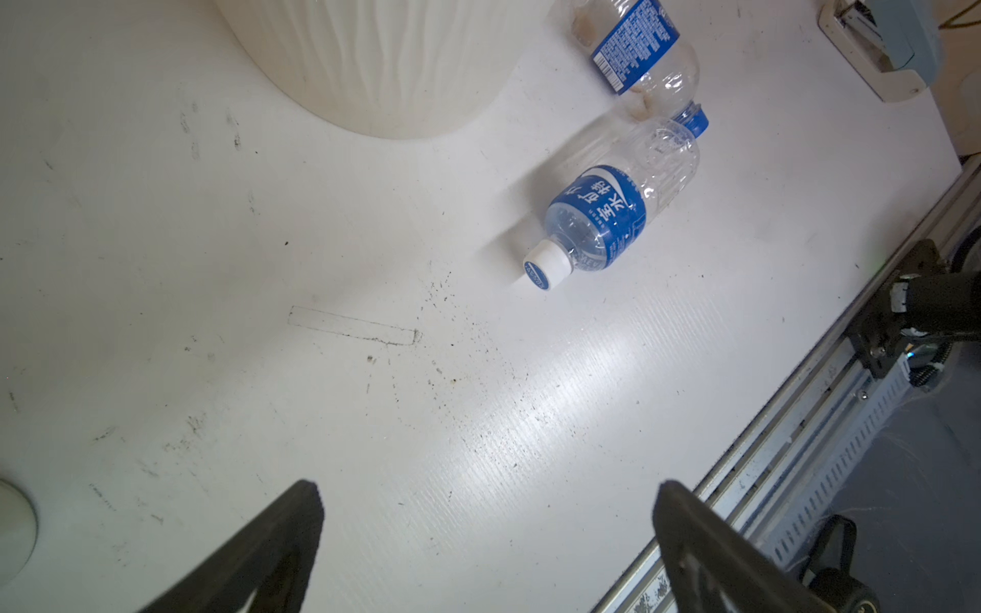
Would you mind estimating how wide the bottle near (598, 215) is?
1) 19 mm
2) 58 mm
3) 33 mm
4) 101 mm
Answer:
2
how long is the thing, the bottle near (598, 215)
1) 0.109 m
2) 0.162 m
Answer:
2
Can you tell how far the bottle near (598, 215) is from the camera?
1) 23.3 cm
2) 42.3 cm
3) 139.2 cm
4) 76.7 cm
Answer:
1
